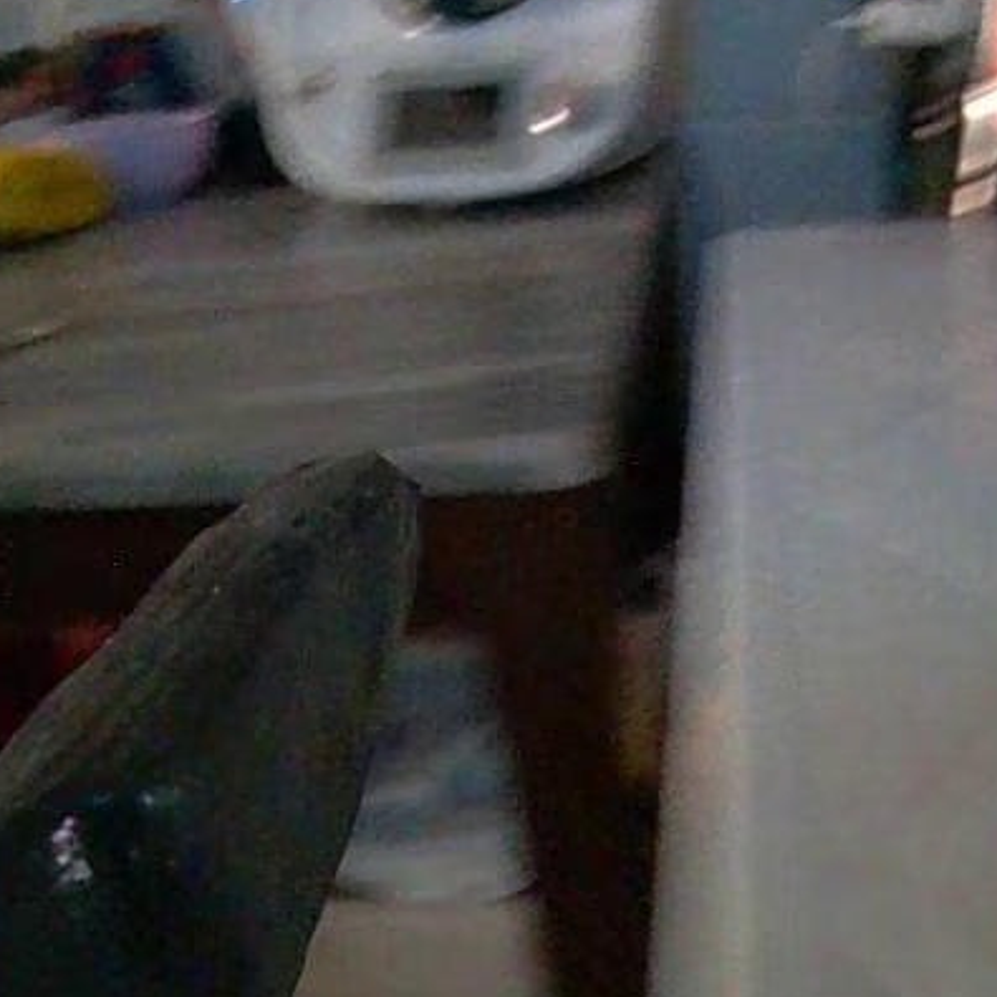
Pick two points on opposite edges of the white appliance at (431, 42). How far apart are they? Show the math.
Physical size ≈ 31.1 cm
Endpoints: (246, 42), (675, 42)
Size in the image = 675 - 246 = 429 px
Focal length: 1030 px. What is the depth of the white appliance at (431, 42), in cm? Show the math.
Distance from the camera = focal length × physical size / size in the image = 1030 × 31.1 / 429 = 74.7 cm
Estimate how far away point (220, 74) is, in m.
0.909
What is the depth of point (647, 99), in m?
0.680
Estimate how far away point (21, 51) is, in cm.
85.6
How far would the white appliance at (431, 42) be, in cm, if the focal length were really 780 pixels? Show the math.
Distance from the camera = focal length × physical size / size in the image = 780 × 31.1 / 429 = 56.5 cm
